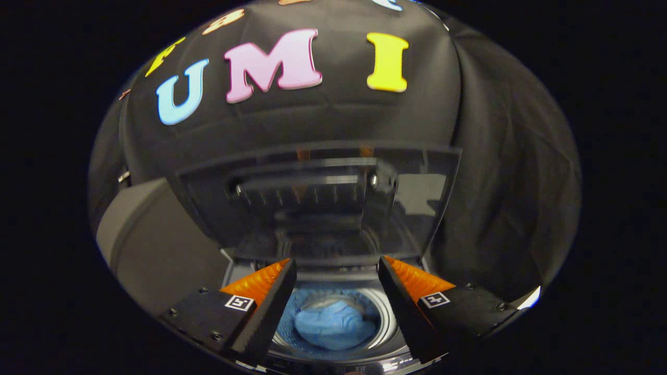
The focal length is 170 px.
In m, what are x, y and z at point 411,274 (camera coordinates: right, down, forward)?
(0.054, 0.072, 0.100)

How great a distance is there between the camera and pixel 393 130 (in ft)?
1.957

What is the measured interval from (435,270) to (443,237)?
25.4cm

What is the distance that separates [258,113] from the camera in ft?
1.659

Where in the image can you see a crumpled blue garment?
(333,325)

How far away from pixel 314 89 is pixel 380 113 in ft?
0.851

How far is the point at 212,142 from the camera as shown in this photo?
21.23 inches

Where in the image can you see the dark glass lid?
[318,200]

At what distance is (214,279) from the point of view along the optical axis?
21.5 cm

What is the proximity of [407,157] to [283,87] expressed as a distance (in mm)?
542

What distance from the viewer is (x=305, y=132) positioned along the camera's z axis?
57.8 cm

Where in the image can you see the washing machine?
(333,359)

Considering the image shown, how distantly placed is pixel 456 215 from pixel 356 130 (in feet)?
2.132

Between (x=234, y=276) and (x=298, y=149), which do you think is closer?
(x=298, y=149)

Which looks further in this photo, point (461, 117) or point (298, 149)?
point (461, 117)

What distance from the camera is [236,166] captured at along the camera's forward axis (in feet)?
0.561

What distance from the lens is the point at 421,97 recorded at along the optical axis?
0.505 m

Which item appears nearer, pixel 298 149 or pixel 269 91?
pixel 298 149

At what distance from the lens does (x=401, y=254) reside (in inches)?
9.58

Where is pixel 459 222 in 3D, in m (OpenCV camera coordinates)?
(0.589, 0.180, 0.646)
